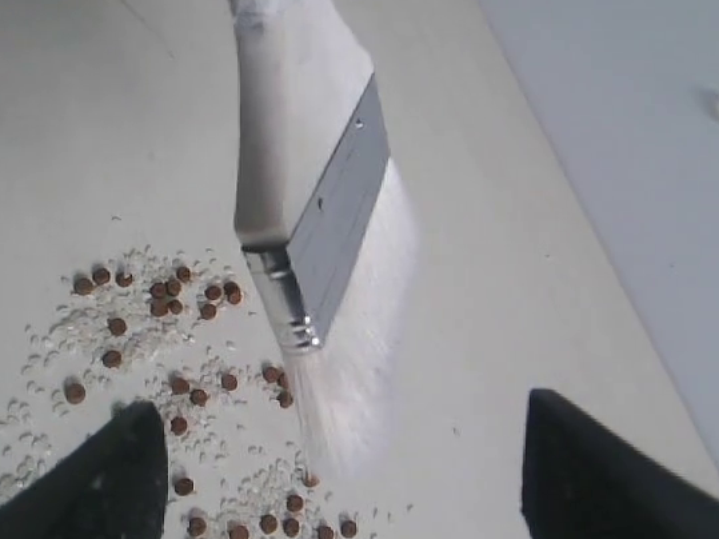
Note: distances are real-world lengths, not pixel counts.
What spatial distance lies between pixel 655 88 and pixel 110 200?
400mm

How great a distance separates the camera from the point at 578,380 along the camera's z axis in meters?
0.46

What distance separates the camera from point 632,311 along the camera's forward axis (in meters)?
0.53

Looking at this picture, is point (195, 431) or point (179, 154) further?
point (179, 154)

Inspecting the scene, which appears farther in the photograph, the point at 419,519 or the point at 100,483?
the point at 419,519

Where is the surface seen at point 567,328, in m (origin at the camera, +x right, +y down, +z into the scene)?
(0.147, 0.042, 0.475)

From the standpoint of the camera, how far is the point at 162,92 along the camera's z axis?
0.36m

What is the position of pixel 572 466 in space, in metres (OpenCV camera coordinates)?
(0.031, 0.028, 0.097)

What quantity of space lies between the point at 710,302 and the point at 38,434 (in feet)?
1.47

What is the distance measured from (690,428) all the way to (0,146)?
0.49 meters

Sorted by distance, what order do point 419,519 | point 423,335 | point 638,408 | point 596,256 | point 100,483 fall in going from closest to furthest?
1. point 100,483
2. point 419,519
3. point 423,335
4. point 638,408
5. point 596,256

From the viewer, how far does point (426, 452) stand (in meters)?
0.36

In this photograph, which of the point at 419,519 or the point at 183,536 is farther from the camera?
the point at 419,519

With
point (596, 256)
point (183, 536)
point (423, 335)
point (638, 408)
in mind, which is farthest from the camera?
point (596, 256)

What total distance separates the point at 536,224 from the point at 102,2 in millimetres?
335

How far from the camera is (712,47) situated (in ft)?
1.53

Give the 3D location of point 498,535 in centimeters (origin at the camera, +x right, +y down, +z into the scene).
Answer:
(7.5, 14.4, 36.4)

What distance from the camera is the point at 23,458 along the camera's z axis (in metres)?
0.25

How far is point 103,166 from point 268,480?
173 mm

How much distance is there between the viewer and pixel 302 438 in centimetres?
32.3

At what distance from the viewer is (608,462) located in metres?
0.09

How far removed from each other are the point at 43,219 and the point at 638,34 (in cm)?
43.8

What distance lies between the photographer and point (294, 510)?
0.30 meters
